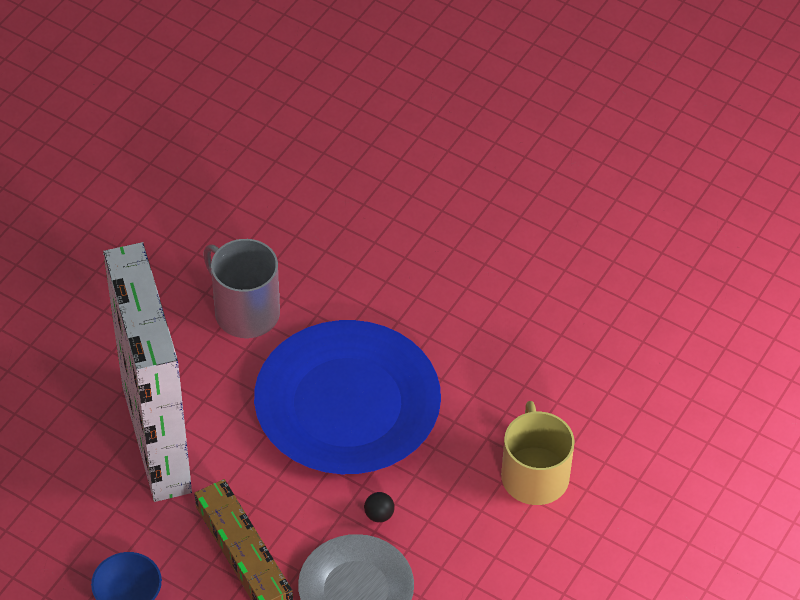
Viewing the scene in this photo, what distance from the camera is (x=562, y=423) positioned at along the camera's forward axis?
3.02 m

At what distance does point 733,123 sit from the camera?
3450 millimetres

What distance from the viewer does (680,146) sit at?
342.1 cm

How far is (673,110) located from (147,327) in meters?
1.01

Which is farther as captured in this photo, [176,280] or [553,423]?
[176,280]

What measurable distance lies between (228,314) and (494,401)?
1.257 feet

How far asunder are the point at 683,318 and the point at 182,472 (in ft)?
2.44

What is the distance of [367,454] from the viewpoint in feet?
10.09

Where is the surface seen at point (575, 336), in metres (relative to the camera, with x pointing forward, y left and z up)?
(3.210, -0.244, -0.051)

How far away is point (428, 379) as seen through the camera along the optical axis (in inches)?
123.72

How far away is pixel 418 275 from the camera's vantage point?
3270 millimetres

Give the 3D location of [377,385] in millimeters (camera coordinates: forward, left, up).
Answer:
(3151, 31, -117)

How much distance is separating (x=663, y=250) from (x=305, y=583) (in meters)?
0.75

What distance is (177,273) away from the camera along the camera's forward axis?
10.713 feet

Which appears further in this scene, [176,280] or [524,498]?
[176,280]

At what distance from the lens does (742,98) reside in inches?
137.01
